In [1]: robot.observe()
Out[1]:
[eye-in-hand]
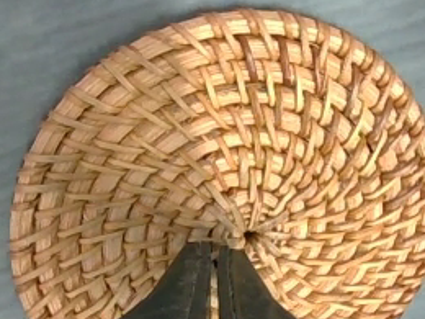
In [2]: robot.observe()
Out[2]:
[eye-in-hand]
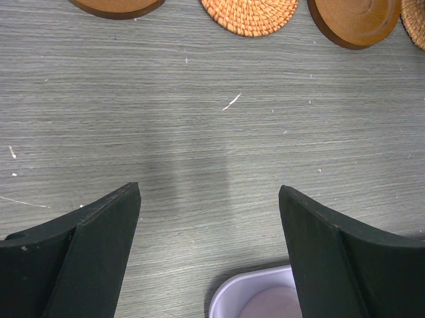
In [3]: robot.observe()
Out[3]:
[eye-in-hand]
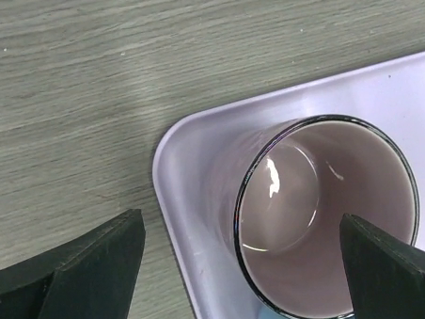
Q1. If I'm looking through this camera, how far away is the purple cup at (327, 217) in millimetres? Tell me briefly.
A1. I'd say 223 mm.

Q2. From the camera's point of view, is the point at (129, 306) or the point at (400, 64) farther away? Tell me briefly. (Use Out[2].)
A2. The point at (400, 64).

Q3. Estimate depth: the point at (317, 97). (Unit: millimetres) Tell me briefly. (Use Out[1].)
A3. 145 mm or so.

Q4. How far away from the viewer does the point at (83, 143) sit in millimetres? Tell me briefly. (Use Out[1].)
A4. That's 137 mm.

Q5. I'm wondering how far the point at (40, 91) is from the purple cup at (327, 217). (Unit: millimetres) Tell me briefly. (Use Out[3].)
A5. Straight line: 178 mm.

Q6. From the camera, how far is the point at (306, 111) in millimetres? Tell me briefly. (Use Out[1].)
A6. I'd say 145 mm.

